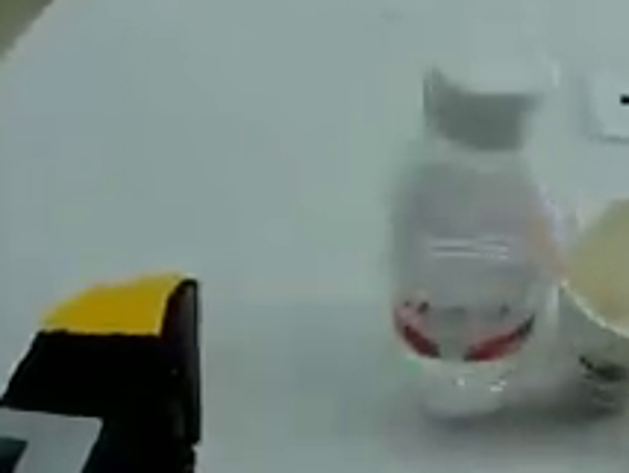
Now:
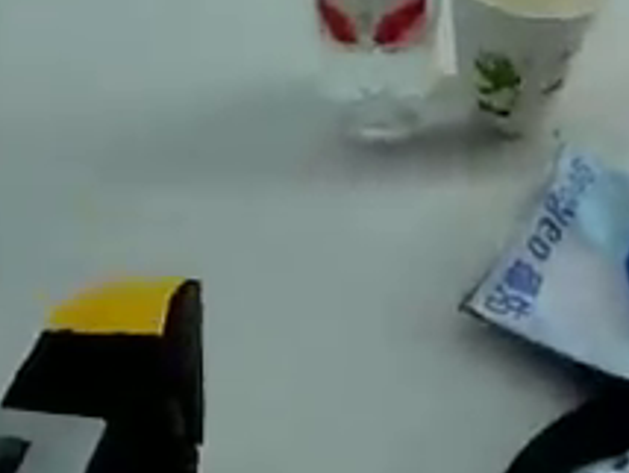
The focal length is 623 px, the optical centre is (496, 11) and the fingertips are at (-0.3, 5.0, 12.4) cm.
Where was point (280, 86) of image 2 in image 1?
[357, 325]
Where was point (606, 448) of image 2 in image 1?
out of view
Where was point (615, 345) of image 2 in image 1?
out of view
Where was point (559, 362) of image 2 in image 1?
out of view
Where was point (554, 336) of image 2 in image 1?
out of view
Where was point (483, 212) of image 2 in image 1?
out of view
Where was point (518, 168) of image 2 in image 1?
[618, 452]
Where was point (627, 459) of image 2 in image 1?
out of view
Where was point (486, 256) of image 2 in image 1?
out of view
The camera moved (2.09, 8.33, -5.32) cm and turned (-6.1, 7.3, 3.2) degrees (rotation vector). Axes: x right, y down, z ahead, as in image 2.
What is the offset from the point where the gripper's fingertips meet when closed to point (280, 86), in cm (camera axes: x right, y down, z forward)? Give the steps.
Match in image 1: (357, 325)
Lens distortion: too large to triangulate
Depth ≈ 31.0 cm
Right of the camera ≈ -11.3 cm
Down from the camera ≈ 4.0 cm
Offset = (right, down, depth) − fingertips = (-11.3, 4.0, 31.0) − (-0.3, 5.0, 12.4) = (-11.0, -1.0, 18.6) cm
If I closed now, would that point be between the fingertips? no
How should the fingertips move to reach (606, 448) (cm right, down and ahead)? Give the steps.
Match in image 1: out of view, so can't triangulate
Depth ≈ 17.5 cm
Right of the camera ≈ 3.9 cm
Down from the camera ≈ 15.2 cm
Offset = (right, down, depth) − fingertips = (3.9, 15.2, 17.5) − (-0.3, 5.0, 12.4) = (4.2, 10.2, 5.1) cm
If I closed now, would that point be between the fingertips? no
